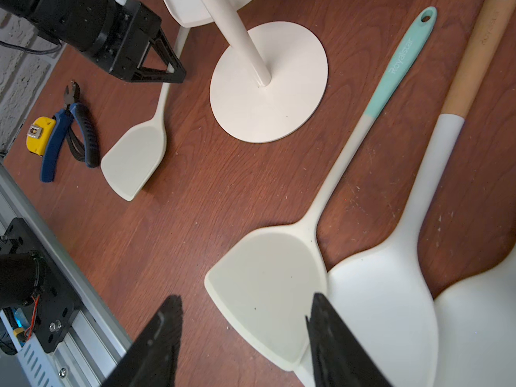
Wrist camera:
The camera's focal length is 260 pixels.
[request] Give the straight-line distance between the spatula at (263, 283) and the tool tip. [cm] A rough figure will do.
[reply] Around 14 cm.
